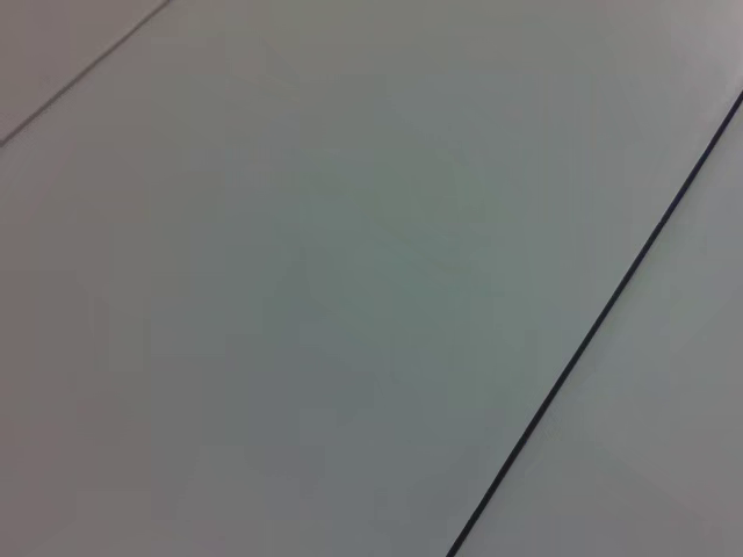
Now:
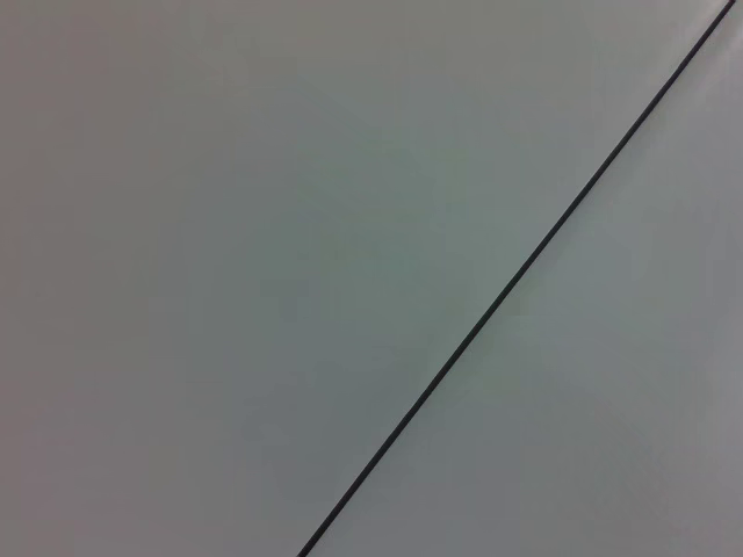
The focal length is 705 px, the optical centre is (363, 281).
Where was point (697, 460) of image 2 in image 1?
out of view
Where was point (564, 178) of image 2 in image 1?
[607, 263]
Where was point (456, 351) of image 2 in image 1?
[516, 448]
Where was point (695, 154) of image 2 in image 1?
[738, 228]
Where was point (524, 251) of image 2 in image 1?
[574, 339]
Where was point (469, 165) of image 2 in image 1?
[510, 258]
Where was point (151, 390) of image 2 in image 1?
[214, 511]
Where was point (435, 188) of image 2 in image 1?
[478, 284]
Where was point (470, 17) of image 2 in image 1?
[497, 117]
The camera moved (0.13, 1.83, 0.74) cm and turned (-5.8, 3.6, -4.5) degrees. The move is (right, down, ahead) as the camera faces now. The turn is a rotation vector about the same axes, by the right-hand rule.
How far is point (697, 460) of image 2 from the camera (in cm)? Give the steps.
Same point in image 1: out of view, so can't triangulate
Estimated depth ≈ 40.4 cm
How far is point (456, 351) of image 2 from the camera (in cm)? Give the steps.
Same point in image 1: (516, 448)
Lens distortion: small
With the camera's turn undone = (516, 448) rotated by (5.8, -3.6, 4.5) degrees = (457, 382)
Parallax in y = 382 - 351 = 31 px
Pixels from centre = 382 - 281 = 101 px
Depth = (focal length · move down - pixels from centre · move ahead) / parallax = (705 · 1.83 - 101 · 0.74) / 31 = (1290.15 - 74.74) / 31 = 1215.41 / 31 = 39.2 cm
